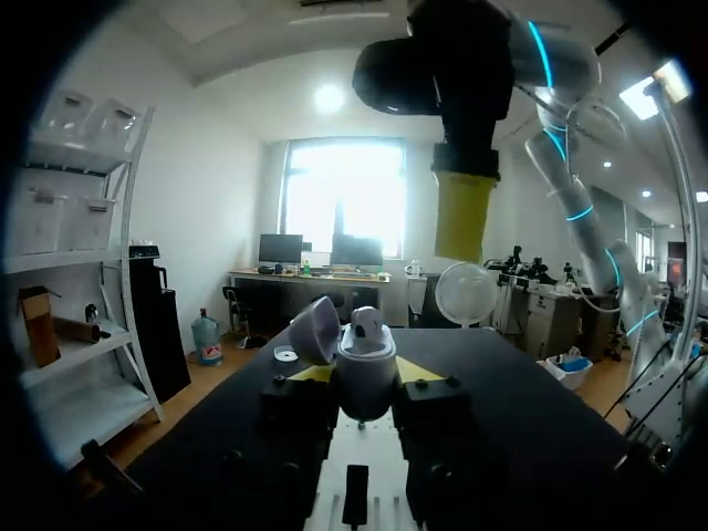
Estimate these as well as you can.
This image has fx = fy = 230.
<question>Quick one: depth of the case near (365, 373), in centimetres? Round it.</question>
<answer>Around 9 cm</answer>
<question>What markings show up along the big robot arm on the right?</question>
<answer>Glowing blue bands</answer>
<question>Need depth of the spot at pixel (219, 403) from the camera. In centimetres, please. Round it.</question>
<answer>Around 28 cm</answer>
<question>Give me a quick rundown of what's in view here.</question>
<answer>It's a fisheye view of a bright room with a black-topped table in the foreground, where a gripper is at a light-coloured cup-like object. A robot arm with glowing blue rings is on the right, and white shelves with clear bins are on the left. At the back there's a desk with two monitors in front of a bright window.</answer>
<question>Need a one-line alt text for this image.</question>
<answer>Wide-angle view from a gripper over a black table in a bright lab with a robot arm, shelves and desks.</answer>
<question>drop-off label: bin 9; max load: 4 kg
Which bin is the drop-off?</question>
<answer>bin 9</answer>
